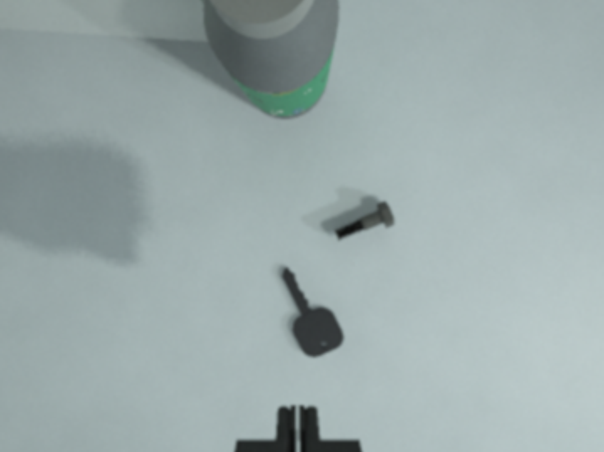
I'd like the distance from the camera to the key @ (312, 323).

27.1 centimetres

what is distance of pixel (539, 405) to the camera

27.7 centimetres

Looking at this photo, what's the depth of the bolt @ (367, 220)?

25.8 centimetres

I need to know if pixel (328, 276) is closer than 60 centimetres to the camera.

yes

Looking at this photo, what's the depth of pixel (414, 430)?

28.0 centimetres

